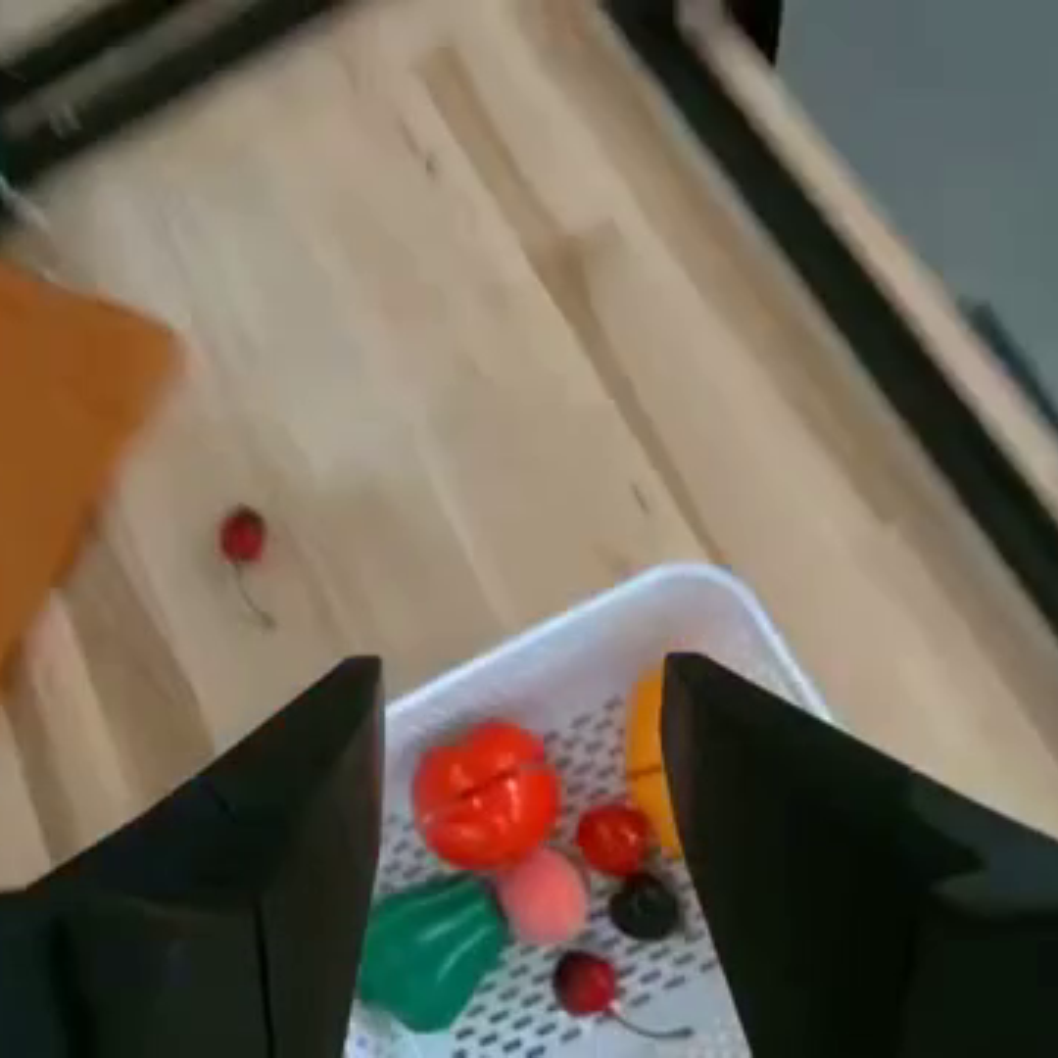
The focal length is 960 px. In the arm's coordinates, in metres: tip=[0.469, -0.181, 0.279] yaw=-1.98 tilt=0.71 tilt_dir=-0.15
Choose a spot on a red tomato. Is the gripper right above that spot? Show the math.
Red tomato: at (486, 792)
Going straight down, the gripper lands at: (630, 804)
Error right in the picture ~ -0.049 m
Error up in the picture ~ 0.004 m
Picture right, in the arm's axes = (cos(yaw), sin(yaw)) = (cos(-1.98), sin(-1.98)) = (-0.398, -0.917)
Picture up, in the arm's axes = (-sin(yaw), cos(yaw)) = (0.917, -0.398)
Move = error right * picture right + error up * picture up = -0.049 * (-0.398, -0.917) + 0.004 * (0.917, -0.398) = (0.023, 0.043) m
Goal = tip + move = (0.469, -0.181) + (0.023, 0.043) = (0.492, -0.138) m
Length of the move = sqrt(0.023**2 + 0.043**2) = 0.049 m
Lined up (within 0.02 m)? 0.049 >= 0.02, so no
